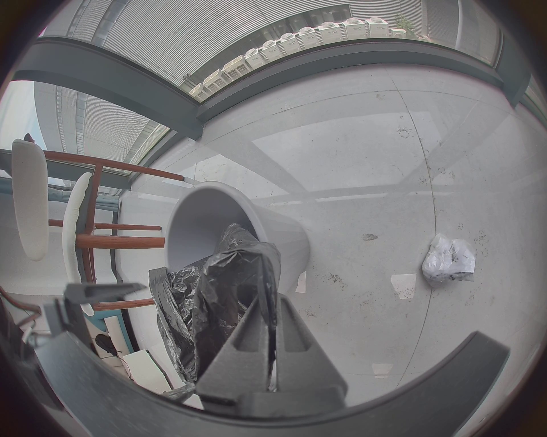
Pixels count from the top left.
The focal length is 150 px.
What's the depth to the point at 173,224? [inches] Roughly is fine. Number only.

9

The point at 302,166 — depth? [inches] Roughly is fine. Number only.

15

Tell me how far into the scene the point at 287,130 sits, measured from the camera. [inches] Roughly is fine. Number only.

16

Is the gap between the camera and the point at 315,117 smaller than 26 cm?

no

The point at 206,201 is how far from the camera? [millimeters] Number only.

188

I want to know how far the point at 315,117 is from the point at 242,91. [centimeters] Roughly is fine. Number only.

32

